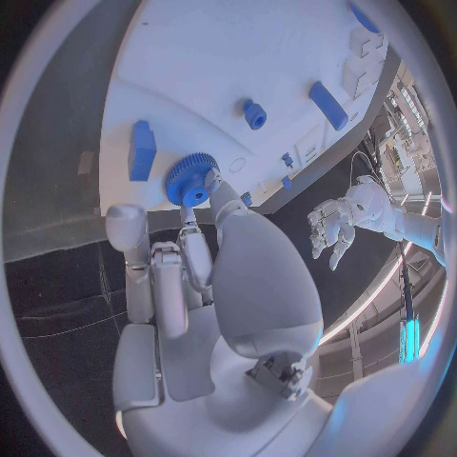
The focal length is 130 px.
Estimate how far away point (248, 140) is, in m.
0.12
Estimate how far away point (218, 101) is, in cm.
7.1
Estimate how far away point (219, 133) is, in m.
0.10
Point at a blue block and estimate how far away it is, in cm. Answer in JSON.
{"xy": [141, 149], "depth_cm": 5.2}
